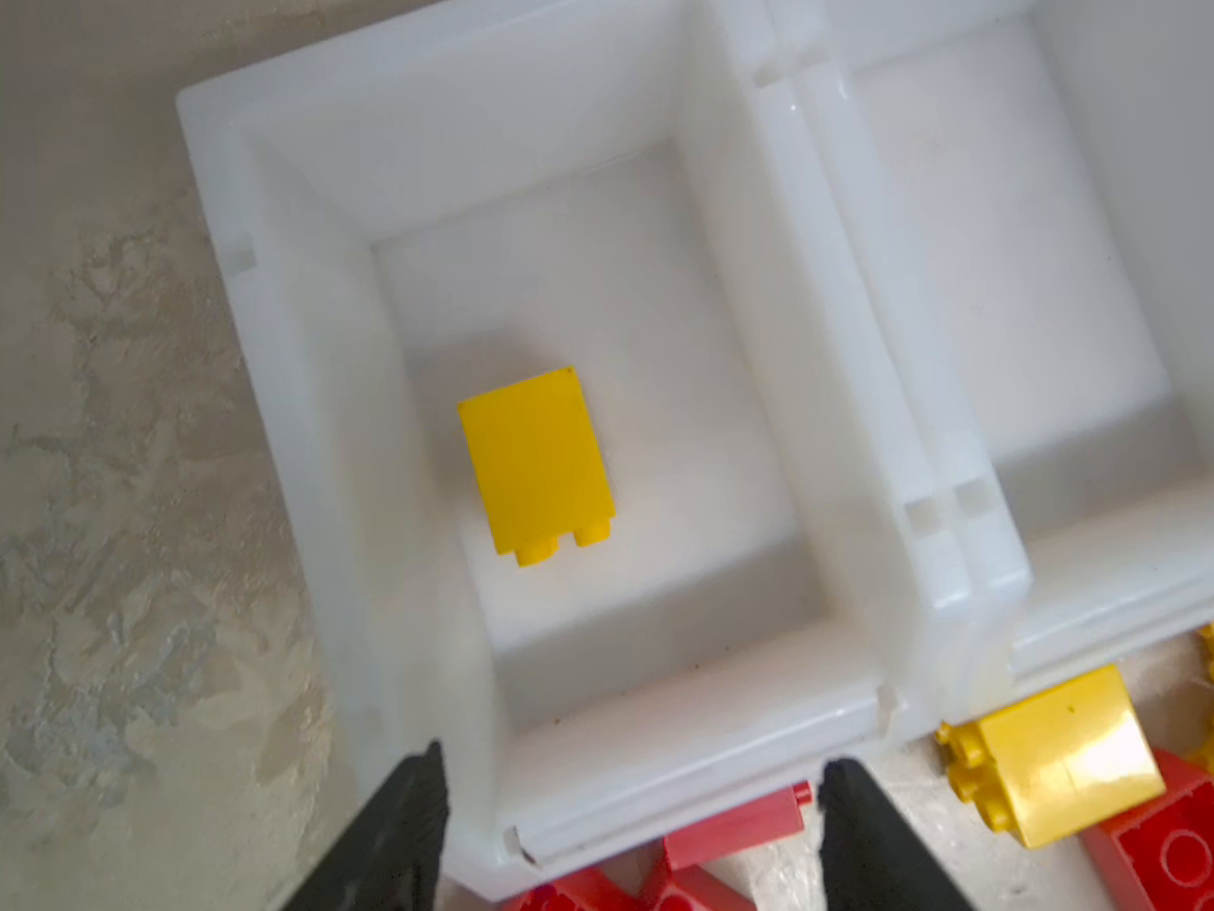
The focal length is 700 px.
please estimate depth for the yellow brick at <1055, 762>
=> about 17.6 centimetres
Sanity check: how long is the yellow brick at <1055, 762> really?
=> about 4.8 centimetres
